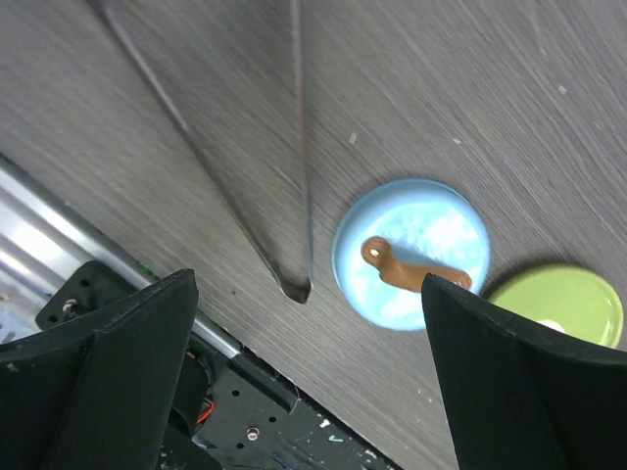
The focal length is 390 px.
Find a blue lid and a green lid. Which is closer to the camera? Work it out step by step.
Blue lid: pixel (432, 227), depth ~ 24.9 cm
Green lid: pixel (569, 299), depth ~ 28.6 cm
Comparison: 24.9 < 28.6
Closer: blue lid
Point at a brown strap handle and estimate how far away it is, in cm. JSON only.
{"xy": [402, 274], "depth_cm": 24.0}
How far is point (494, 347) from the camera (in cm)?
9.1
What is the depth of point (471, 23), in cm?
23.0
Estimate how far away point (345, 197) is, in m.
0.264
